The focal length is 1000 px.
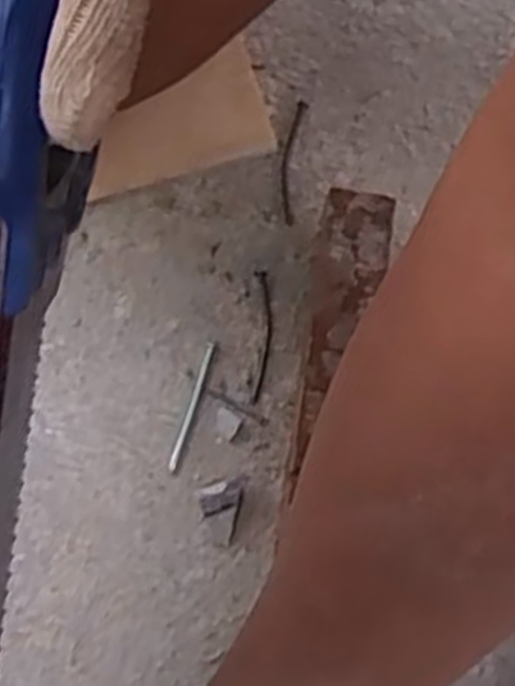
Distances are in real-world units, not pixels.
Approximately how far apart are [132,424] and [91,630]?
4.22 inches

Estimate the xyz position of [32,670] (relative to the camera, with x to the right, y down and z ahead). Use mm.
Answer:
(-113, 165, 525)

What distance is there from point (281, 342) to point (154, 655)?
176mm

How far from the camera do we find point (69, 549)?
0.54 m

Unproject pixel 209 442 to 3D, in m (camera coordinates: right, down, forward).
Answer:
(-0.025, 0.053, 0.547)

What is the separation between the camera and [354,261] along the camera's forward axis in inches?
22.66

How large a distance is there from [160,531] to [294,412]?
9.4 centimetres

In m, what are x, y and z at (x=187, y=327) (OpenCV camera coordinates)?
(-0.038, -0.009, 0.563)

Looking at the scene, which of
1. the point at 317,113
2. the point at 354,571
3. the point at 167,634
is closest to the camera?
the point at 354,571

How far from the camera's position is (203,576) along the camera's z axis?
52.9 centimetres

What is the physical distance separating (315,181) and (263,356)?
109mm

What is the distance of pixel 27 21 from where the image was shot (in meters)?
0.29

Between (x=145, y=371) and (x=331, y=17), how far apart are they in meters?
0.24

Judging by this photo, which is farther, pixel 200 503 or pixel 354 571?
pixel 200 503

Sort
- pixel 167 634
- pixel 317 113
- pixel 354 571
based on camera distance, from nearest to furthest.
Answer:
1. pixel 354 571
2. pixel 167 634
3. pixel 317 113

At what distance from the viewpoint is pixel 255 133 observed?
1.908ft

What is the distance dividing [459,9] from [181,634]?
400 millimetres

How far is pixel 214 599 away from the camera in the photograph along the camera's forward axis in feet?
1.73

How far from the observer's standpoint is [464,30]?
1.987 feet

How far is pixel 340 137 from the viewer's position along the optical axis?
0.59 metres

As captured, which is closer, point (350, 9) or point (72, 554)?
point (72, 554)

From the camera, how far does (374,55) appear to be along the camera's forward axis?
1.961 ft
